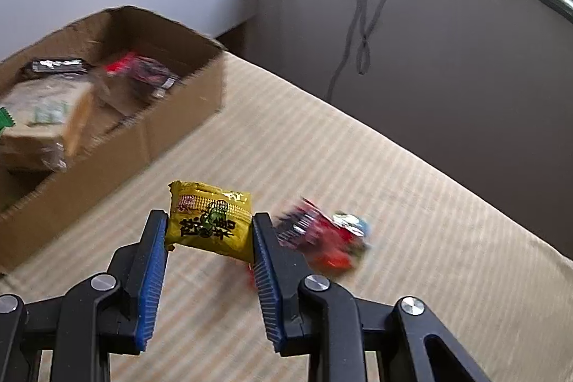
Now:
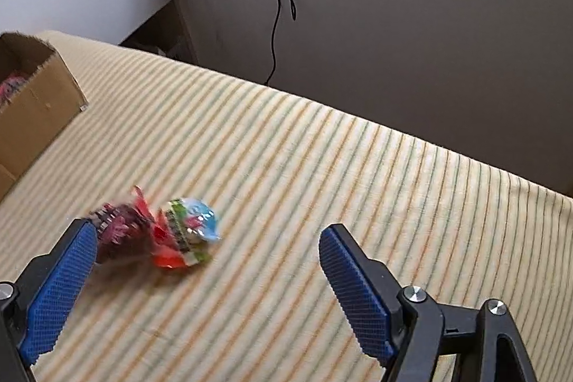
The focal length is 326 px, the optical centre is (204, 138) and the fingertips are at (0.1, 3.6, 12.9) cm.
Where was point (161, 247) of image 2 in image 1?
[336, 249]
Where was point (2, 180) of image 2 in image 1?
[136, 162]
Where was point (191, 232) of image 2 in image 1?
[358, 241]
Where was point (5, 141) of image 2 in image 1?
[160, 122]
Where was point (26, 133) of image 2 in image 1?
[176, 120]
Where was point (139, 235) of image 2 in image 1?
[326, 237]
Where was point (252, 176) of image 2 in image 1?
[383, 203]
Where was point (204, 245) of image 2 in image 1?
[363, 252]
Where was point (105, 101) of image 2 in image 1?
[243, 109]
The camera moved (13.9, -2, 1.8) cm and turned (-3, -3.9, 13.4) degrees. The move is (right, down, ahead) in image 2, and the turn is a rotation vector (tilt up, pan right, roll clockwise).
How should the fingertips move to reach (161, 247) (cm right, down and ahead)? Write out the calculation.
In image 1: (336, 249)
Lens distortion: too large to triangulate
Depth ≈ 17.5 cm
Right of the camera ≈ -2.4 cm
Down from the camera ≈ 6.1 cm
From the fingertips = (right, down, depth) − fingertips = (-2.4, 6.1, 17.5) − (0.1, 3.6, 12.9) = (-2.5, 2.5, 4.6) cm
Between the fingers? no
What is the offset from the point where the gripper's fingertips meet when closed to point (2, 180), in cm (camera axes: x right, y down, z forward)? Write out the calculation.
In image 1: (136, 162)
Lens distortion: too large to triangulate
Depth ≈ 23.4 cm
Right of the camera ≈ -16.9 cm
Down from the camera ≈ 3.6 cm
From the fingertips = (right, down, depth) − fingertips = (-16.9, 3.6, 23.4) − (0.1, 3.6, 12.9) = (-17.0, 0.0, 10.5) cm
Between the fingers? no
